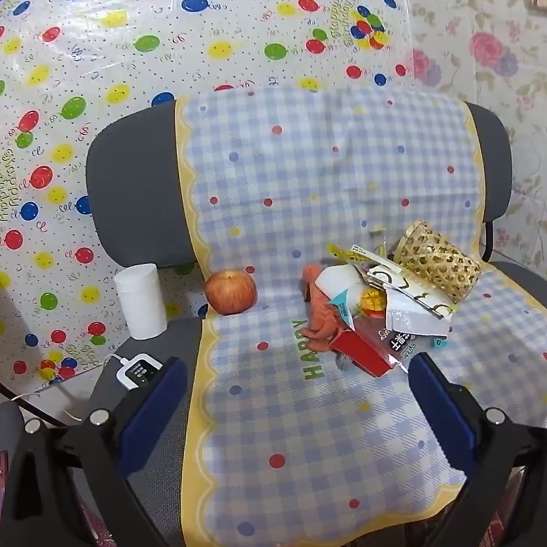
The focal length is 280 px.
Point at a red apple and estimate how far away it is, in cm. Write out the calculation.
Pixel: (231, 291)
Opposite edges: (206, 297), (255, 286)
Apparent span = sqrt((255 - 206)**2 + (297 - 286)**2) = 50 px
Real span ~ 8.0 cm
Distance = focal length * real span / apparent span = 280 * 8.0 / 50 = 44.8 cm
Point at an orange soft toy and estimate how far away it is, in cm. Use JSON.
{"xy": [326, 324], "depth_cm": 32.9}
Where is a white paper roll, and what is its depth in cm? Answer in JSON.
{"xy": [137, 283], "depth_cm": 35.6}
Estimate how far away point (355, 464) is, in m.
0.21
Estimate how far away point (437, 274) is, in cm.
38.4
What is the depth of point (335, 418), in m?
0.26
